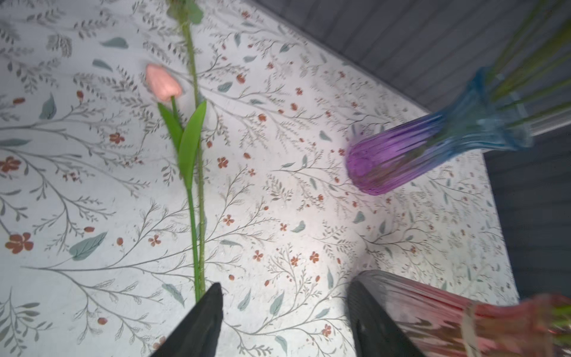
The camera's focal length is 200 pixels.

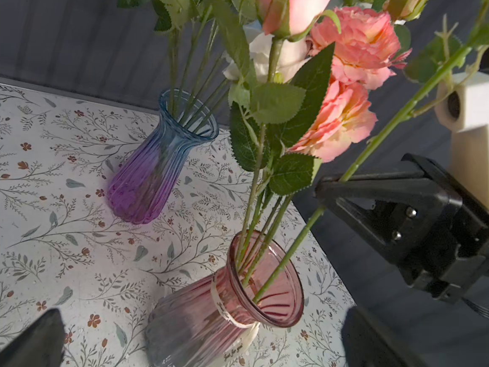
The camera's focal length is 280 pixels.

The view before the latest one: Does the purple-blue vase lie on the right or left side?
Right.
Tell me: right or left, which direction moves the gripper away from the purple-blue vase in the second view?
Right.
